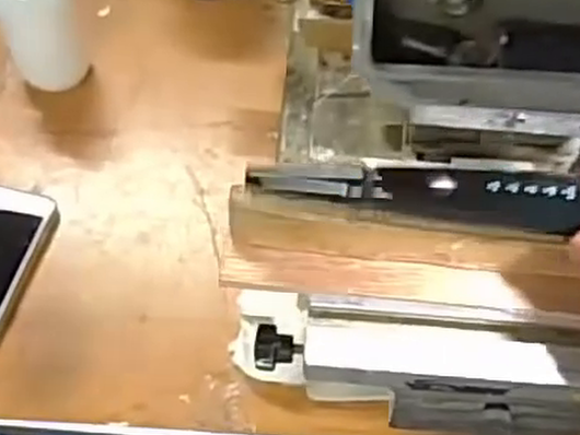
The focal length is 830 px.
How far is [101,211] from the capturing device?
2.261 feet

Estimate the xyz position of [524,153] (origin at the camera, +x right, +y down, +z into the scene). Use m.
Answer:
(0.138, -0.038, 0.486)

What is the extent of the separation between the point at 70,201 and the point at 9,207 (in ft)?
0.156

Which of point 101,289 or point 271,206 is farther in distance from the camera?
point 101,289

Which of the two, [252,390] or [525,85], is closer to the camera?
[525,85]

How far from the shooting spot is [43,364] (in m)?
0.605

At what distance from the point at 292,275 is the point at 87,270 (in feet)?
0.979

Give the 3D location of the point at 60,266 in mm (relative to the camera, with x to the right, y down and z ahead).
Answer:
(-178, 38, 654)

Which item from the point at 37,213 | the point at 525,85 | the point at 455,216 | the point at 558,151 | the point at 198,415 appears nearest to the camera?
the point at 525,85

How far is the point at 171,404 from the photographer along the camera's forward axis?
59.4 centimetres

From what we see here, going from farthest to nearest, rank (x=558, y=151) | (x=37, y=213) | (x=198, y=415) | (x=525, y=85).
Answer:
1. (x=37, y=213)
2. (x=198, y=415)
3. (x=558, y=151)
4. (x=525, y=85)

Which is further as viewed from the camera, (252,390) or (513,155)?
(252,390)

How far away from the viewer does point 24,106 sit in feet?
2.480

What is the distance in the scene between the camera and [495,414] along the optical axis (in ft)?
1.396

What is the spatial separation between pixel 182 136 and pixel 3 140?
151 mm

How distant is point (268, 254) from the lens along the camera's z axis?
1.321 ft

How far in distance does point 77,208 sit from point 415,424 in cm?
36.5

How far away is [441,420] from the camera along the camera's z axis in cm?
43.8

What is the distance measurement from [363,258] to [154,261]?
29.6 cm

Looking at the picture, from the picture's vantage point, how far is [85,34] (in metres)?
0.791

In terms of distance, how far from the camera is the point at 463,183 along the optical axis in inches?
14.27

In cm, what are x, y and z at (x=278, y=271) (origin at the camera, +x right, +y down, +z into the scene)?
(-0.5, 2.6, 40.1)

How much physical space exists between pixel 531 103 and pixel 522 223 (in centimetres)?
18.7
